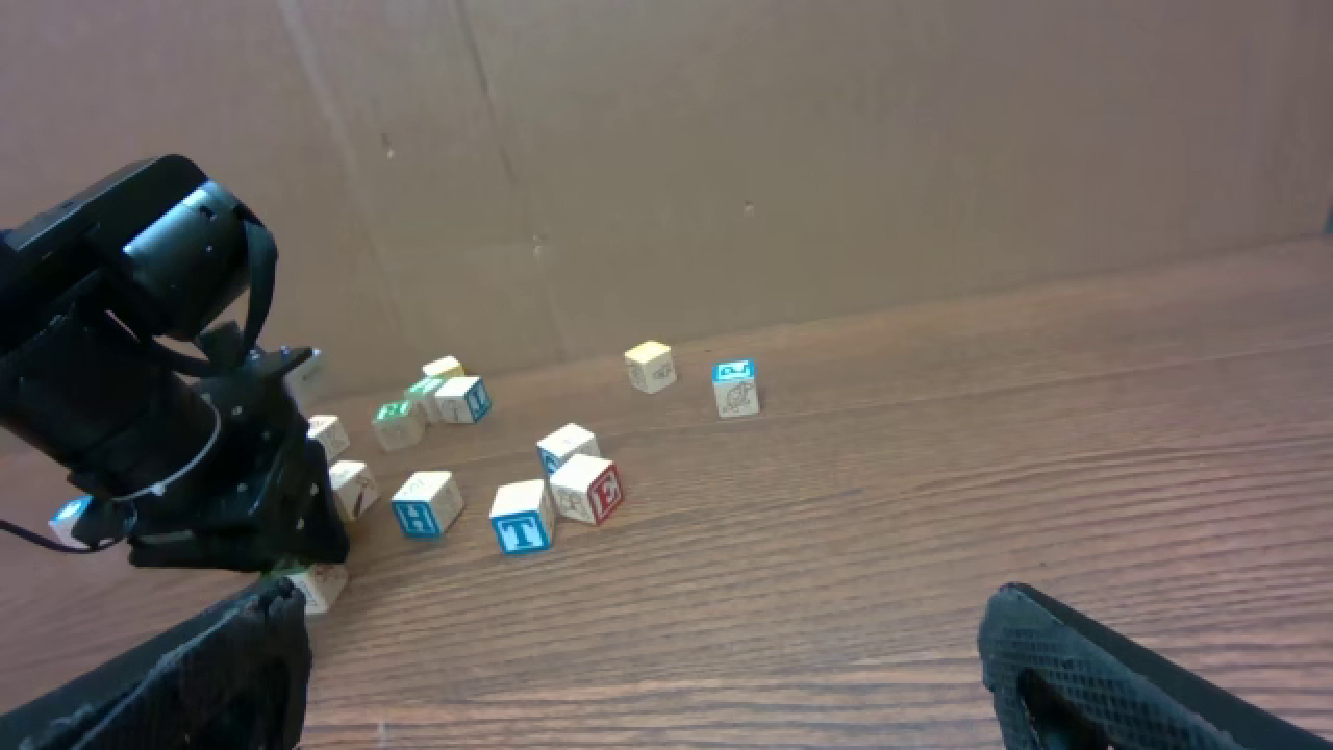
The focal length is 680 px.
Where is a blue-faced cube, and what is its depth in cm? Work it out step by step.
Position in the image: (521, 509)
Edges: (516, 484), (527, 550)
Span in pixels = √((527 − 516)² + (550 − 484)²) = 67 px
True span ≈ 4.0 cm
Distance from the camera = focal length × true span ÷ span in pixels = 680 × 4.0 ÷ 67 = 40.6 cm
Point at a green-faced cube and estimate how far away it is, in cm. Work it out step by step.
Position in the image: (400, 417)
Edges: (376, 432), (423, 417)
Span in pixels = √((423 − 376)² + (432 − 417)²) = 49 px
True span ≈ 3.9 cm
Distance from the camera = focal length × true span ÷ span in pixels = 680 × 3.9 ÷ 49 = 54.1 cm
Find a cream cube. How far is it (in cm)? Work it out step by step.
Position in the image: (571, 440)
Edges: (539, 458), (593, 435)
Span in pixels = √((593 − 539)² + (458 − 435)²) = 59 px
True span ≈ 3.9 cm
Distance from the camera = focal length × true span ÷ span in pixels = 680 × 3.9 ÷ 59 = 44.9 cm
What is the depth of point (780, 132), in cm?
55.2
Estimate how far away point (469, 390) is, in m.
0.569
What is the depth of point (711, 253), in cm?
60.2
